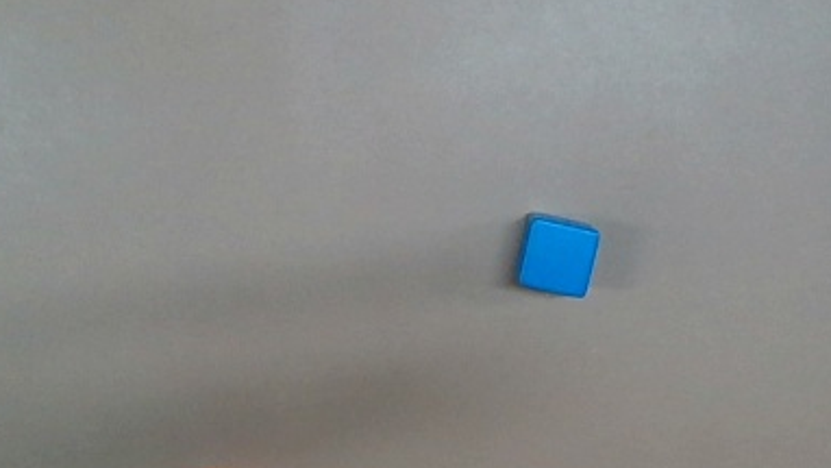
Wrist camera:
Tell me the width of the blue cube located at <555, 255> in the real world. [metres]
around 0.053 metres
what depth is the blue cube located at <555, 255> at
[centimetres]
around 60.0 centimetres
